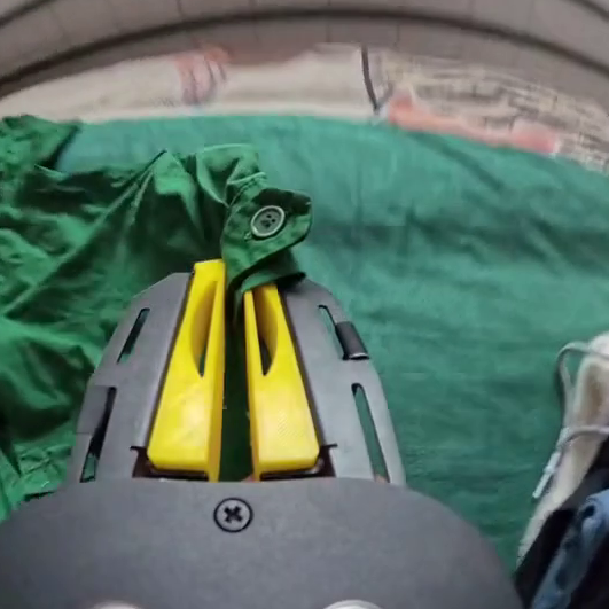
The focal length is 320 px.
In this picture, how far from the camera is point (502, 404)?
Around 0.31 meters.

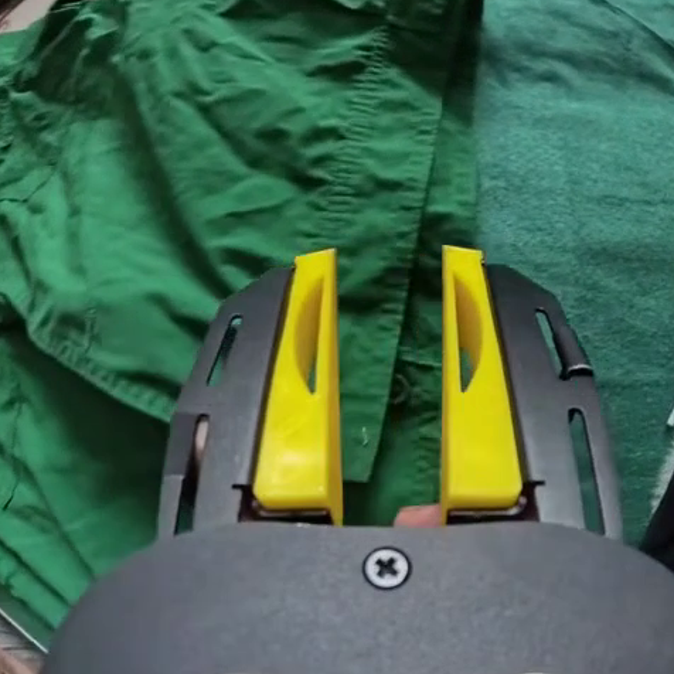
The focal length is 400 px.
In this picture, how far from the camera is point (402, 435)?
Around 0.25 meters.

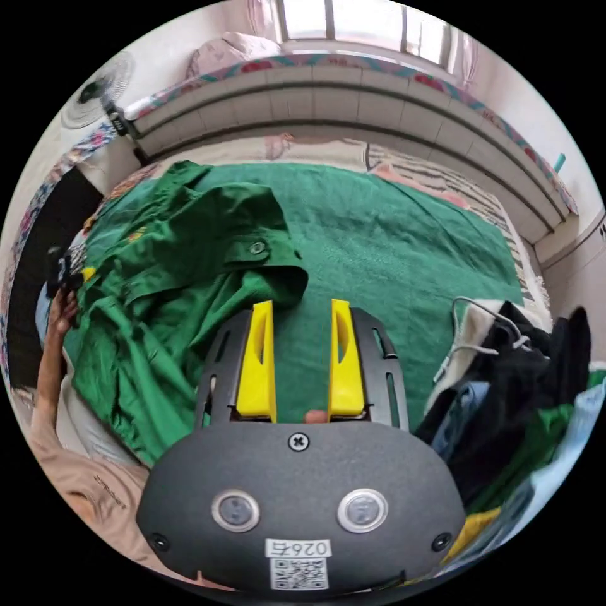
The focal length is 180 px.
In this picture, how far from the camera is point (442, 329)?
Around 0.27 meters.

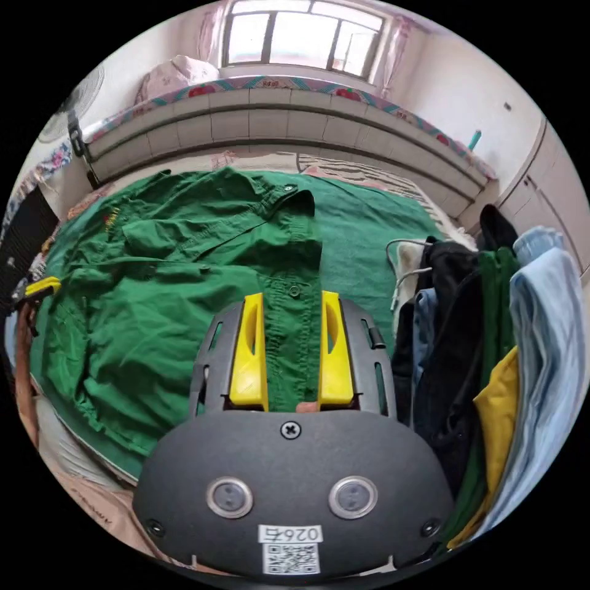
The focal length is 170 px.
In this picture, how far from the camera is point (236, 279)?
Around 0.28 meters.

